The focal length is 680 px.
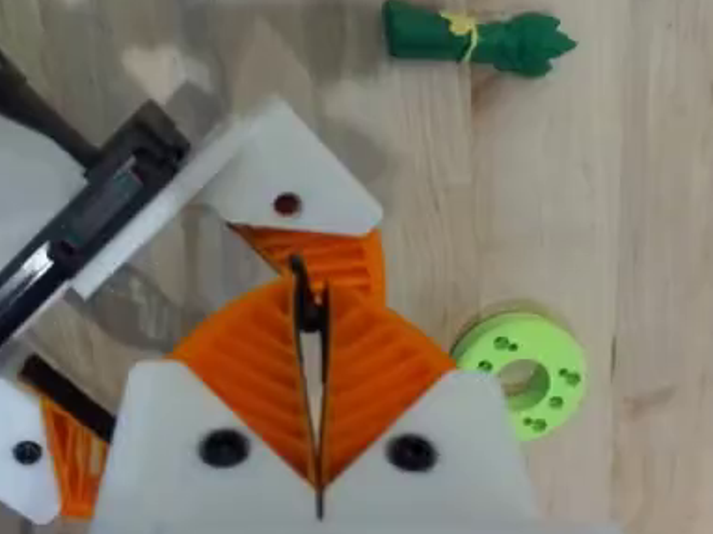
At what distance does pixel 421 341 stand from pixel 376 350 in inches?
0.46

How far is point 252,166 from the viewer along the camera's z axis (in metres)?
0.21

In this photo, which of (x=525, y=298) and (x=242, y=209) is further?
(x=525, y=298)

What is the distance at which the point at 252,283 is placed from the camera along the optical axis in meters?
0.42

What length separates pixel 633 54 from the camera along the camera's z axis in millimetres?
411

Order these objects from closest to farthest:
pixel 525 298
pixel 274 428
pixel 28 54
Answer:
pixel 274 428
pixel 28 54
pixel 525 298

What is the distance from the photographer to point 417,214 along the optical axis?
0.42 metres

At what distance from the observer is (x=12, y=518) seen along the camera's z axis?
1.458 feet

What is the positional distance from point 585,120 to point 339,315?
0.29 meters

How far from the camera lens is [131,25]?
14.15 inches

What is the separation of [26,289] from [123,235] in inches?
1.35

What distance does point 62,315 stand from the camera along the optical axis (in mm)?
406

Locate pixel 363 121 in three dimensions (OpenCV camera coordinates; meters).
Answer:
(0.004, -0.084, 0.397)

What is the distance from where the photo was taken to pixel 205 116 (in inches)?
15.00

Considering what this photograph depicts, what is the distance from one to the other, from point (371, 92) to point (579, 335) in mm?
215

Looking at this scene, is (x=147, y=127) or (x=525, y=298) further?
(x=525, y=298)

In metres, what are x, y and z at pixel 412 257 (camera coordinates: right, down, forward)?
(0.034, -0.006, 0.429)

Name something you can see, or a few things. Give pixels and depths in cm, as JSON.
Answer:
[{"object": "orange wedge", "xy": [339, 257], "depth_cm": 23.9}, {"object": "vegetable", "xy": [470, 36], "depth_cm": 37.2}, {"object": "green disc", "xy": [520, 369], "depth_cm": 46.4}]
